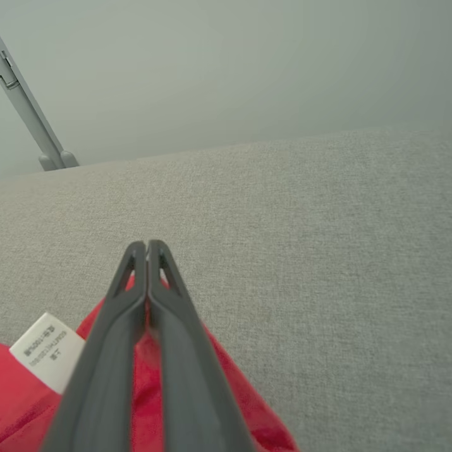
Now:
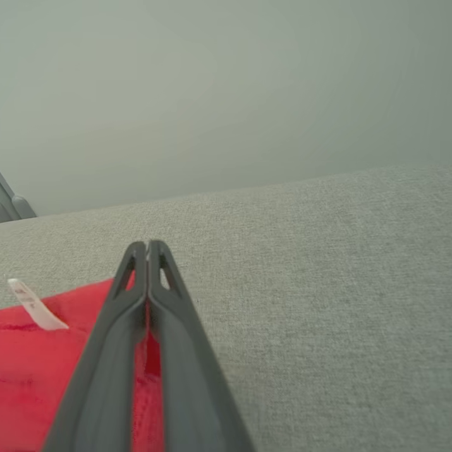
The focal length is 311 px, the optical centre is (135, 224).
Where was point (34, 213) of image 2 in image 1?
[80, 167]
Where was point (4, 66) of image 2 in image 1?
[62, 26]
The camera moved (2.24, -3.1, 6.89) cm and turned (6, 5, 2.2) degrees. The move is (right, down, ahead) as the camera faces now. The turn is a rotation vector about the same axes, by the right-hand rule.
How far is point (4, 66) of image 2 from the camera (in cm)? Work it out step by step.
Match in image 1: (62, 26)
Lens distortion: small
Corrected for the turn = (62, 26) rotated by (-6, -5, -2.2) degrees = (31, 68)
Disparity in x = 31 − 4 = 27 px
Pixels from centre = 31 − 135 = -104 px
Depth = (focal length × move right − pixels from centre × move ahead) ÷ disparity = (311 × 2.24 − (-104) × 6.89) ÷ 27 = (696.64 − (-716.56)) ÷ 27 = 1413.2 ÷ 27 = 52.3 cm
